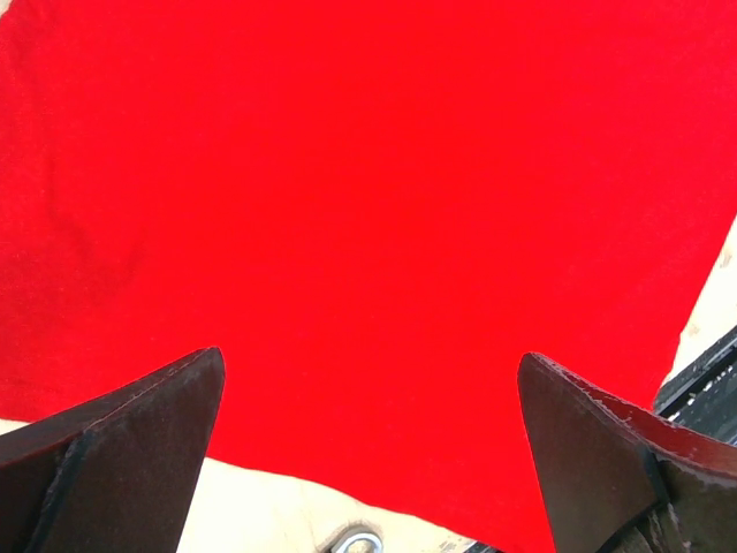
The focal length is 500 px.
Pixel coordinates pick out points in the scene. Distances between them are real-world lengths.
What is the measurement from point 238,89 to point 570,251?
0.790ft

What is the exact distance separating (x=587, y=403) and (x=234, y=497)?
0.266m

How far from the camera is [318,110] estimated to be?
288 millimetres

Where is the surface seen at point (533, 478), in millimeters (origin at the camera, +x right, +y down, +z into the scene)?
(122, 148, 357)

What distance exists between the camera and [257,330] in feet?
0.966

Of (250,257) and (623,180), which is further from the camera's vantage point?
(623,180)

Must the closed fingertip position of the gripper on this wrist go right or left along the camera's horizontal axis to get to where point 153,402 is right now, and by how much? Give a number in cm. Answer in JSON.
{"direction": "left", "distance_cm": 4.6}

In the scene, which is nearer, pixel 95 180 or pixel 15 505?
pixel 15 505

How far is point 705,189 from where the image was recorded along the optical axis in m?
0.370

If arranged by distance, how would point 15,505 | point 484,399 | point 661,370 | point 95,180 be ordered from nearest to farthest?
point 15,505 < point 95,180 < point 484,399 < point 661,370

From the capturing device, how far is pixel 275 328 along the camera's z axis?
0.975 ft

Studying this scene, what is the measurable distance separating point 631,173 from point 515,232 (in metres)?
0.104

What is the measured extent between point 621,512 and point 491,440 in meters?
0.279

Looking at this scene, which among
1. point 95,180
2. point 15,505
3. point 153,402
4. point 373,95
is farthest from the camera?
point 373,95

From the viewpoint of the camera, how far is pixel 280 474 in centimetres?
31.0

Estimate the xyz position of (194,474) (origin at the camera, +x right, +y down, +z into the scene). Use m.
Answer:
(-0.045, 0.051, 0.129)

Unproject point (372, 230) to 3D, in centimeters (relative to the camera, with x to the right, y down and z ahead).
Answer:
(0.3, -2.8, 30.5)

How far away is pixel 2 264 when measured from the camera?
0.850ft

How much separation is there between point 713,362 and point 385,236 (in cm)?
30.8

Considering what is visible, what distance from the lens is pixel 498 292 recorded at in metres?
0.333

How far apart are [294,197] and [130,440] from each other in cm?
20.8

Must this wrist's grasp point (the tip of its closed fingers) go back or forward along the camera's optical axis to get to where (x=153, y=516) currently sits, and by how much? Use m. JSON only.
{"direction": "back", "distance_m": 0.041}

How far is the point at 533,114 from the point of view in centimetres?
32.4

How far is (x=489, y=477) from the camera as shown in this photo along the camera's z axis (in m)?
0.346

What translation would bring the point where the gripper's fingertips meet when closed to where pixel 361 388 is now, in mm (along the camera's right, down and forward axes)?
(-5, 45, 164)

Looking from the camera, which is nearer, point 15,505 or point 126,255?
point 15,505

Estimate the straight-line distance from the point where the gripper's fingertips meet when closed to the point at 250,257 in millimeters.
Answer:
160
